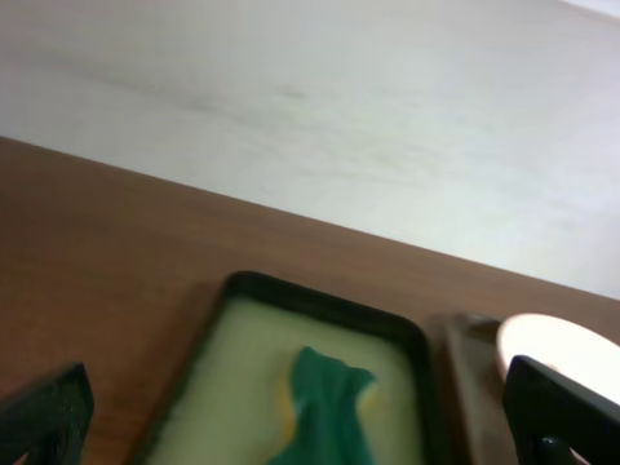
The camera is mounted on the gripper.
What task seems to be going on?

The gripper seems to be moving items on a table, perhaps picking something up or putting it down.

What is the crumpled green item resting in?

A dark-rimmed tray

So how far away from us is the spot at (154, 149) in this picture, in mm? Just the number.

626

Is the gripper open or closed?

Open

